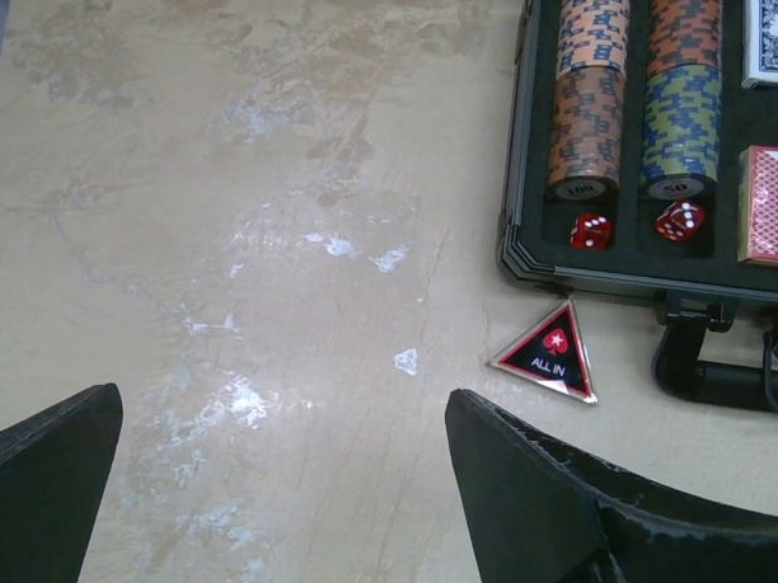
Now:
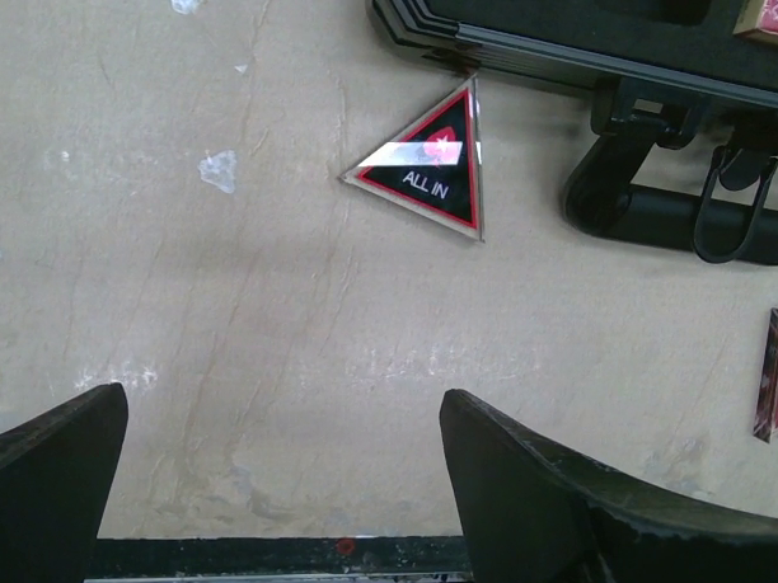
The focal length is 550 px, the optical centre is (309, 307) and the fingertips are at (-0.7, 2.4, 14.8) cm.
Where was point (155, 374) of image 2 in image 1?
[360, 503]
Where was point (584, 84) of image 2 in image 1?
[647, 297]
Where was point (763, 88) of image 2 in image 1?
[773, 291]
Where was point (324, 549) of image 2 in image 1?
out of view
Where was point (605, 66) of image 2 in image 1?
[655, 284]
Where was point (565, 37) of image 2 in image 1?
[624, 269]
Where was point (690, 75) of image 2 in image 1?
[717, 286]
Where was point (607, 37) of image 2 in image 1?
[651, 268]
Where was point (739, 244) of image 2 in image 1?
out of view
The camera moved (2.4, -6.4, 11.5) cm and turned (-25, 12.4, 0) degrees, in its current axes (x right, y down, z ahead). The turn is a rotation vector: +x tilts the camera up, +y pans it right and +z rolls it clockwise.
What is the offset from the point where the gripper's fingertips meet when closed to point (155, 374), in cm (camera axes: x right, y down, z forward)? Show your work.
In image 1: (360, 503)
Lens distortion: small
Corrected for the turn = (360, 503) rotated by (25, -12.4, 0) degrees = (239, 254)
Disparity in y = 254 - 374 = -120 px
Pixels from centre = 254 - 307 = -53 px
Depth = (focal length × move down - pixels from centre × move ahead) / disparity = (550 × (-6.4) - (-53) × 11.5) / (-120) = (-3520 - (-609.5)) / (-120) = -2910.5 / (-120) = 24.3 cm
Right of the camera = (x - centre x) × depth / focal length = (155 - 309) × 24.3 / 550 = -6.8 cm
Down from the camera = (y - centre y) × depth / focal length = (374 - 307) × 24.3 / 550 = 3.0 cm
From the fingertips = (right, down, depth) - fingertips = (-6.8, 3.0, 24.3) - (-0.7, 2.4, 14.8) = (-6.1, 0.6, 9.5) cm
Between the fingers? no
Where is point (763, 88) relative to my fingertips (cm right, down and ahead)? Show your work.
In image 1: (773, 291)
Lens distortion: small
Corrected for the turn = (773, 291) rotated by (25, -12.4, 0) degrees = (633, 52)
Disparity in x = 633 - 763 = -130 px
Pixels from centre = 633 - 309 = 324 px
Depth = (focal length × move right - pixels from centre × move ahead) / disparity = (550 × 2.4 - 324 × 11.5) / (-130) = (1320 - 3726) / (-130) = -2406 / (-130) = 18.5 cm
Right of the camera ≈ 15.5 cm
Down from the camera ≈ -7.5 cm
From the fingertips = (right, down, depth) - fingertips = (15.5, -7.5, 18.5) - (-0.7, 2.4, 14.8) = (16.2, -9.9, 3.7) cm
Between the fingers? no
